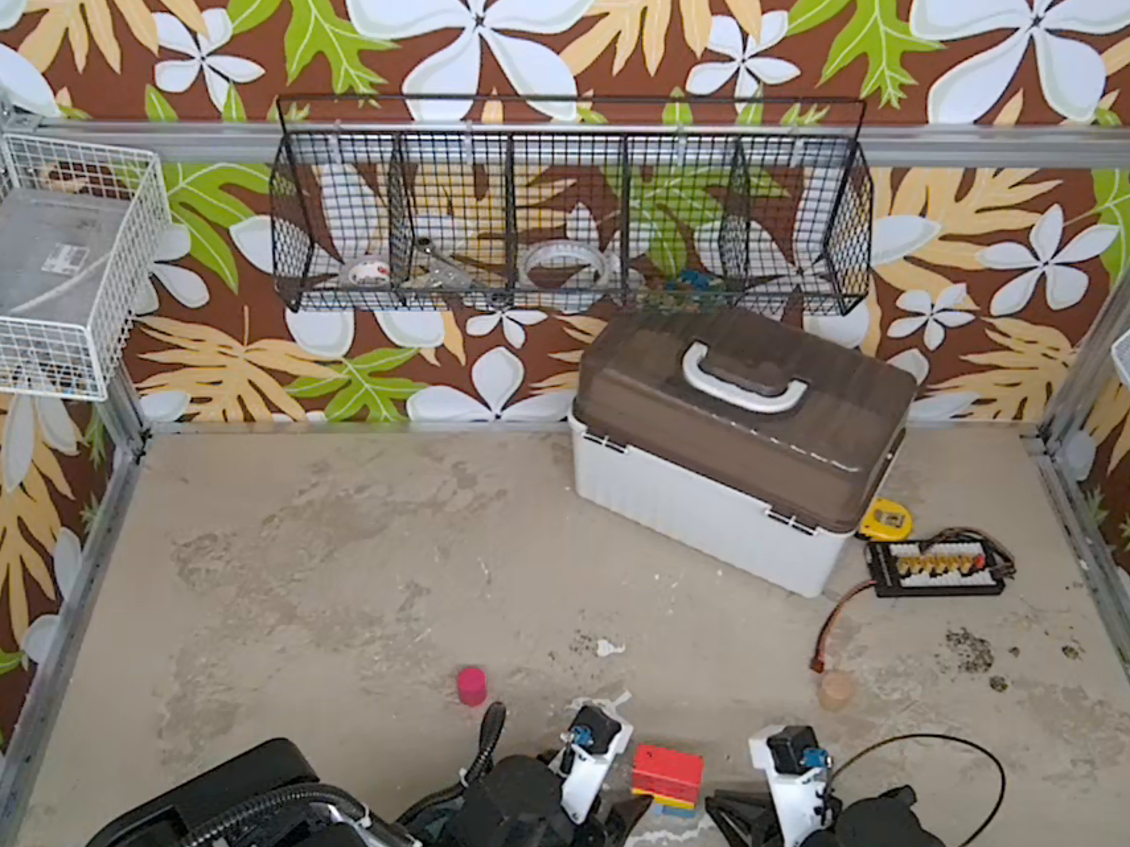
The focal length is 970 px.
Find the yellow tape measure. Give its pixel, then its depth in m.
(887, 519), 1.112 m
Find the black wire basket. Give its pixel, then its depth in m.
(402, 202), 0.985 m
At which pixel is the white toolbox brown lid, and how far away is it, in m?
(750, 443), 0.964 m
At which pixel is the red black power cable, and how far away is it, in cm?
(816, 663), 101.2 cm
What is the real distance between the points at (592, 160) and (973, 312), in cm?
50.5
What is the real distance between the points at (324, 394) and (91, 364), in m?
0.449
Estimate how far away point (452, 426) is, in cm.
126.7
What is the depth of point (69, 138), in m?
0.929
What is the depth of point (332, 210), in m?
0.994
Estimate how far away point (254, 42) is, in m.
0.885
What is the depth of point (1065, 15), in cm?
87.4
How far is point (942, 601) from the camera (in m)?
1.067
